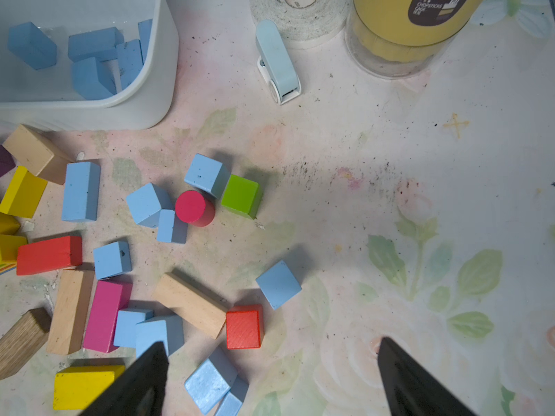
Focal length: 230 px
If someone pokes the left side of the blue cube at (29, 44) from the camera's perspective, does it slide closer or farther with respect to the red cube at (244, 317)?
Answer: Closer
Going by the picture, should the blue cube at (29, 44) be shifted right or left to make it less off-centre?
Answer: Right
Reading the image from right to left, which do you come to first, the red cube at (244, 317) or the bare-wood block at (26, 335)?
Answer: The red cube
